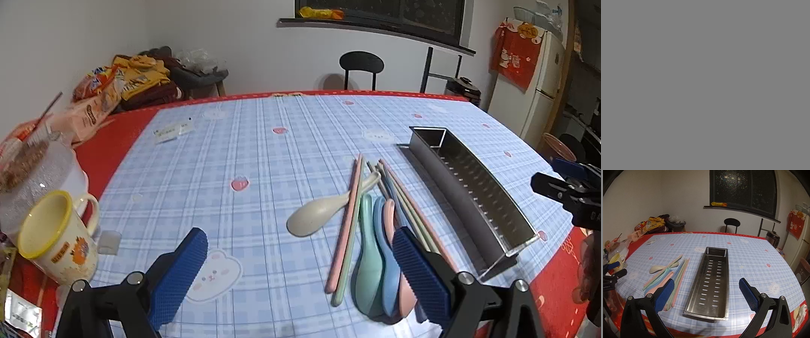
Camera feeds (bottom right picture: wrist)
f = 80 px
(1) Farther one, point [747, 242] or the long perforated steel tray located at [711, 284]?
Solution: point [747, 242]
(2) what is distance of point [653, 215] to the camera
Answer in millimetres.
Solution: 920 mm
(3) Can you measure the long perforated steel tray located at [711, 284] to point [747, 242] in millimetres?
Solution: 403 mm
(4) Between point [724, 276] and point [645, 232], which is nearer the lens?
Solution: point [724, 276]
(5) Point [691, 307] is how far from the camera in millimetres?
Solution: 186 mm
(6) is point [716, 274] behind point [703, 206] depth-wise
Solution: nope
